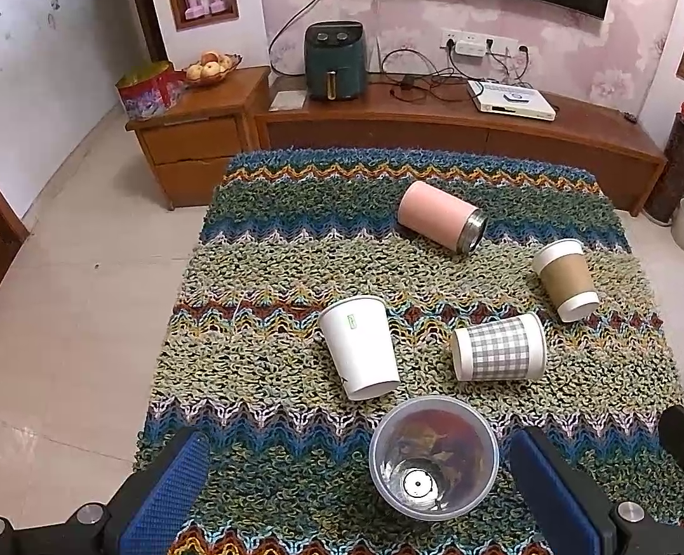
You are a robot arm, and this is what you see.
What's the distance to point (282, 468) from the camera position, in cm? 34.0 centimetres
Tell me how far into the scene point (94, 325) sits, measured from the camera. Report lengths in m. 1.256 metres
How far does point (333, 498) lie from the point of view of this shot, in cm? 32.1 centimetres
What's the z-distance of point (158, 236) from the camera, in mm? 1516 millimetres
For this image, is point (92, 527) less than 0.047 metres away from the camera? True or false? false
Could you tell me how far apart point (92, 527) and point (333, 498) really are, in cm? 30.5 centimetres
